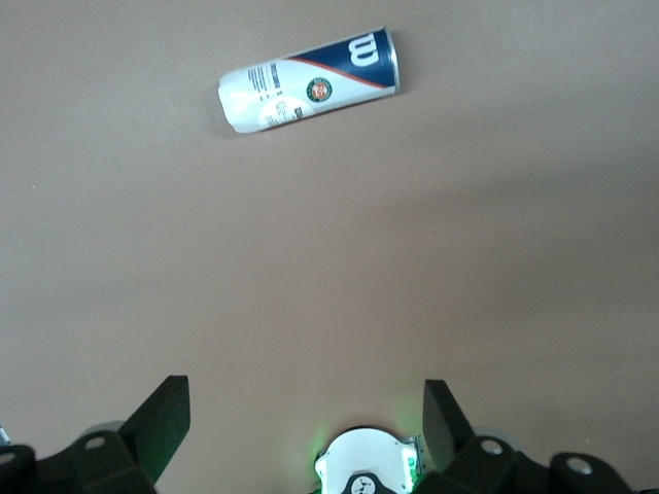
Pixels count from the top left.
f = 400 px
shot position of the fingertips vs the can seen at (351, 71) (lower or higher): lower
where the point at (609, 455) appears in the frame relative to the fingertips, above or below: below
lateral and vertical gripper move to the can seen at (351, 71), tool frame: right by 1 inch, then up by 10 inches
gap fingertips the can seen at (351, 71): 16 inches
